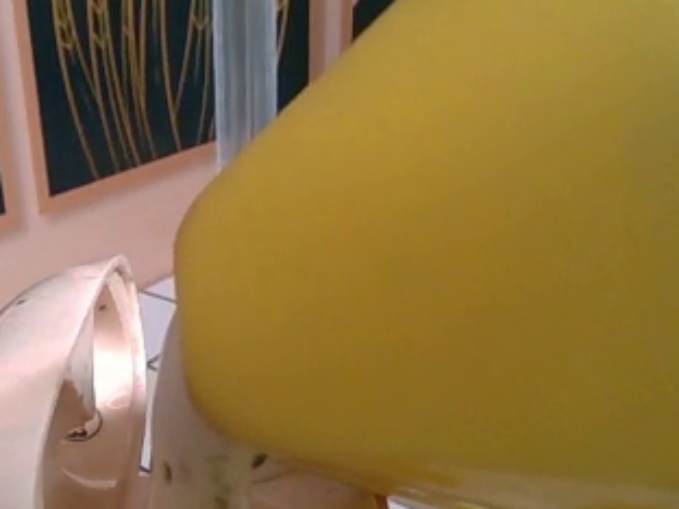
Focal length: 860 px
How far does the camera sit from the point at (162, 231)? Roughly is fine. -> Approximately 781 millimeters.
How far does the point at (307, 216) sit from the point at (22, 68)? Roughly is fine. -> They're about 623 millimeters apart.
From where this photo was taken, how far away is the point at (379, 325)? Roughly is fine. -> It's roughly 43 millimeters from the lens.
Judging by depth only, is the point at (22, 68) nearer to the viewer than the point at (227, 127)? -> Yes.
